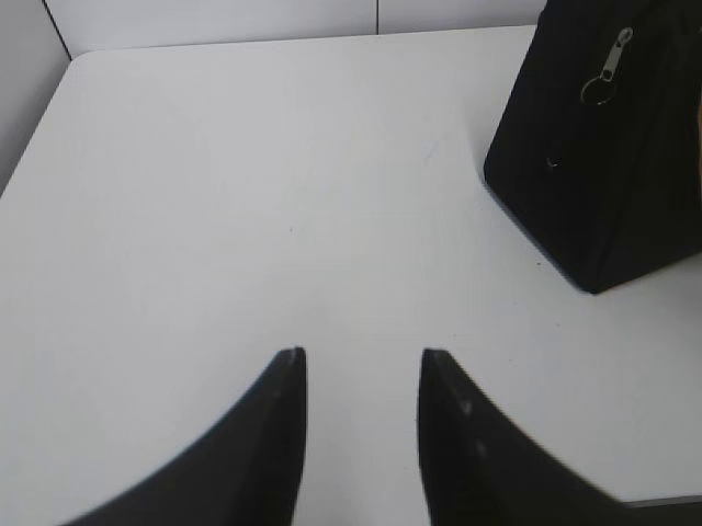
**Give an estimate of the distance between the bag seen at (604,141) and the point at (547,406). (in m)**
0.178

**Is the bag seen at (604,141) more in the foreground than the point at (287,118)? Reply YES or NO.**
YES

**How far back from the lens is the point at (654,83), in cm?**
32.2

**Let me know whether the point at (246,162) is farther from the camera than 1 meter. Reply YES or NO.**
NO

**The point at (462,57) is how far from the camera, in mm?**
633

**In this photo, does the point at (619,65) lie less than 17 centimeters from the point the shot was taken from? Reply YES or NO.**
NO

